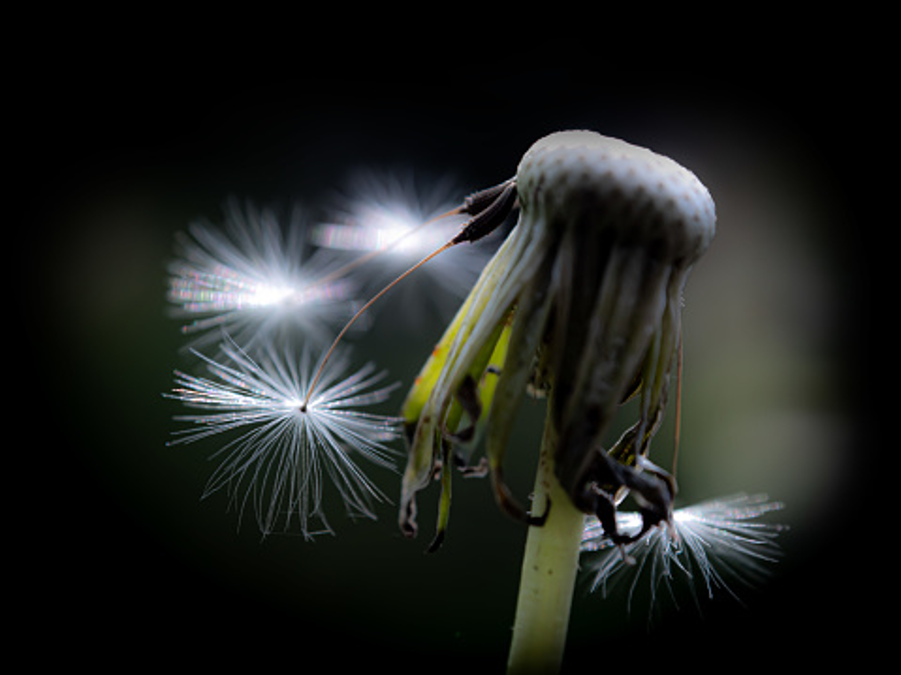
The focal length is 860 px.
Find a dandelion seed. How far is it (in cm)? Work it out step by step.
Location: (288, 435)
Edge pixels: (173, 390), (392, 467)
Apparent size = sqrt((392 - 173)**2 + (467 - 390)**2) = 232 px
True size ~ 1.1 cm
Depth = focal length * true size / apparent size = 860 * 1.1 / 232 = 4.1 cm
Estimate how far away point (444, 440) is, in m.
0.032
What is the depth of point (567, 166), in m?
0.029
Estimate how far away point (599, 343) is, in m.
0.029
